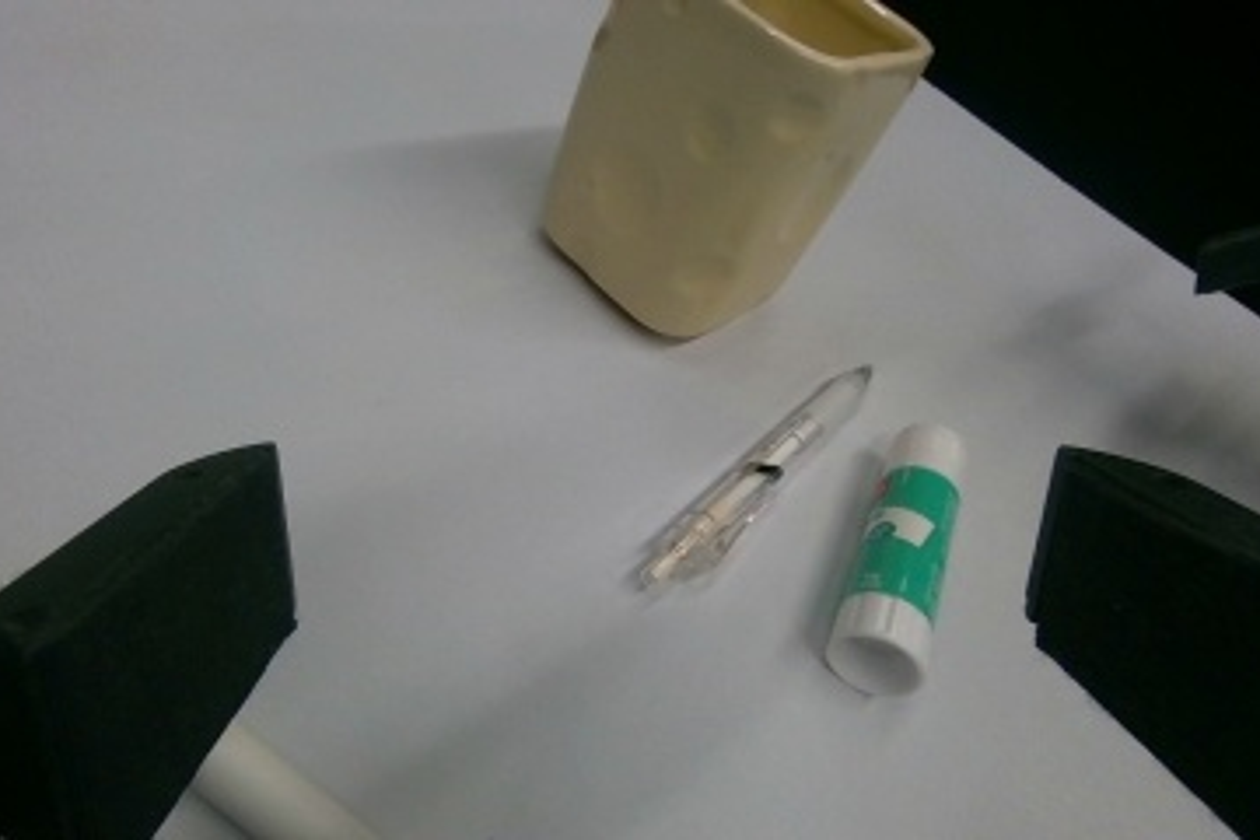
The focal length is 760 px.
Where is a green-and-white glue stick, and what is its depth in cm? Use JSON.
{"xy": [876, 656], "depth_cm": 20.0}
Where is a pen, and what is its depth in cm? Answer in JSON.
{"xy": [708, 530], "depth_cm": 22.0}
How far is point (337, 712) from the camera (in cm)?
16.5
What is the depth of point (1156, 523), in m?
0.072
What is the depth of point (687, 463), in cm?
24.6
